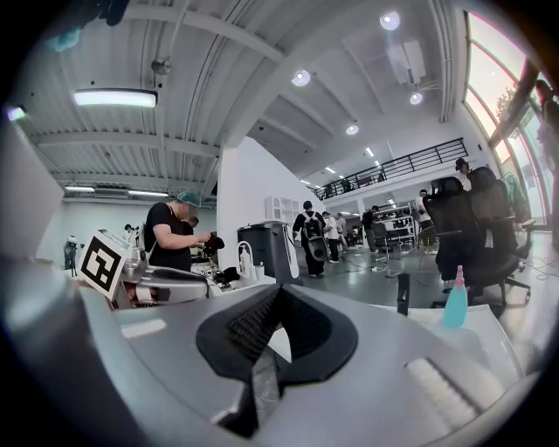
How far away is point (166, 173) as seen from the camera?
223.5 cm

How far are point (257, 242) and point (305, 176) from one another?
701.0cm

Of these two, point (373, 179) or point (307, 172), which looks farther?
point (307, 172)

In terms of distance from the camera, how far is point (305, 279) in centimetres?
239.8

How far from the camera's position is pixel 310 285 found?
2082 millimetres

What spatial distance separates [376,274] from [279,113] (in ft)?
20.485

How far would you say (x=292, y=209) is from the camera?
354.0cm

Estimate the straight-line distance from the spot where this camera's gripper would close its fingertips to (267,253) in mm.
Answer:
1449

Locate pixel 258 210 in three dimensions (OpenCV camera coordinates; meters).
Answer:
(-0.550, -0.197, 2.987)

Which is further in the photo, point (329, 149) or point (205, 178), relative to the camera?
point (329, 149)

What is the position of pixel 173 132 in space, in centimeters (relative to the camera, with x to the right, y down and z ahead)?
(-174.3, -139.9, 152.2)

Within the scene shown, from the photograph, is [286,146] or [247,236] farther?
[286,146]

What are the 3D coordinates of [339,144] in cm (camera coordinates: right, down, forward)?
(293.1, -384.5, 592.7)

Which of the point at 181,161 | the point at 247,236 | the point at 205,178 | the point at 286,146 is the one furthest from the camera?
the point at 286,146

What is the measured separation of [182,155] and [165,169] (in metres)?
0.480

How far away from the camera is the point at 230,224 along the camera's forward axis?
172.5cm

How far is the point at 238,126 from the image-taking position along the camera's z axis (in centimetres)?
148.9

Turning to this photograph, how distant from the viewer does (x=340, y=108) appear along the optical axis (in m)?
4.317

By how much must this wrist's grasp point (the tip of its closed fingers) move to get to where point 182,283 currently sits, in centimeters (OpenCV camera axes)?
(-13.9, 4.1, 4.8)

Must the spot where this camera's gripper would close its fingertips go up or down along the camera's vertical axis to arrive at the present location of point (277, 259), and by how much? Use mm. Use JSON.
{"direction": "down", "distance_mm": 432}

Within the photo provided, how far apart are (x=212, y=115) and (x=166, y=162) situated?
1.676 m

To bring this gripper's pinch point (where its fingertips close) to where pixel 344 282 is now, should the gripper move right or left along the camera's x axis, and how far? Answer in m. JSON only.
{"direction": "right", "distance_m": 1.059}

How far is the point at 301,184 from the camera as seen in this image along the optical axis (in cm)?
426.9

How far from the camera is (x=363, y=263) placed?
296.6 centimetres

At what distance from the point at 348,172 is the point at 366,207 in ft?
9.693

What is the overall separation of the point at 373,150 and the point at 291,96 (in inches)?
194.63

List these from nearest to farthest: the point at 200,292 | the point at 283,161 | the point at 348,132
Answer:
the point at 200,292 → the point at 348,132 → the point at 283,161
